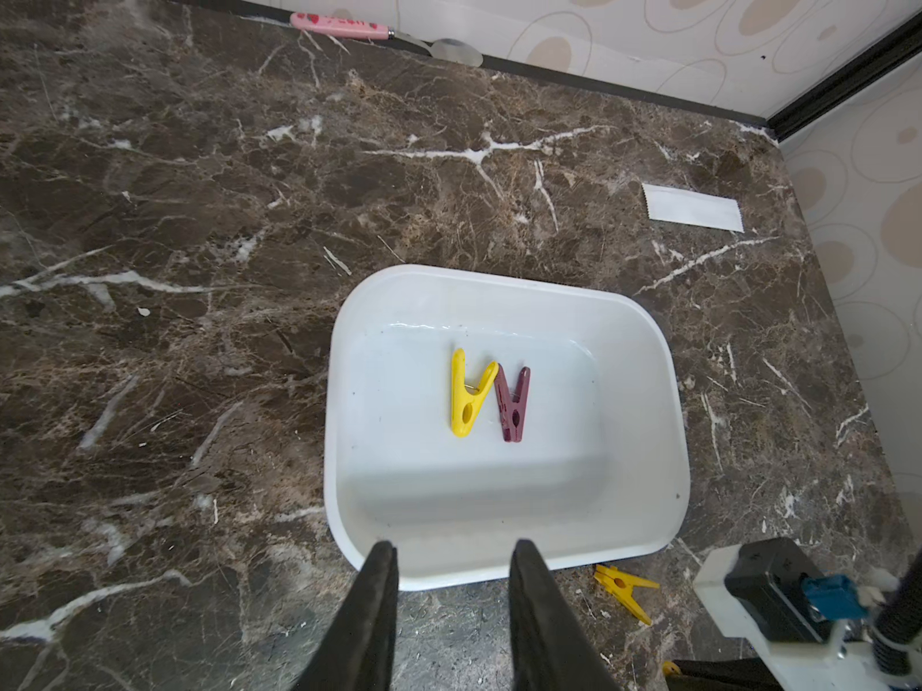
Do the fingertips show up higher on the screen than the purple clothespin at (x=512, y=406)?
No
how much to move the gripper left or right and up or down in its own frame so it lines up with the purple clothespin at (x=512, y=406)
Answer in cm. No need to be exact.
5 cm right, 8 cm down
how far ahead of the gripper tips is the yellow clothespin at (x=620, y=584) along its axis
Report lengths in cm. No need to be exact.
About 12 cm
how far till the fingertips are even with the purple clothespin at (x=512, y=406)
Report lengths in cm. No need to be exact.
About 17 cm
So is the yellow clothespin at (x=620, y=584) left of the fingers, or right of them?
Right
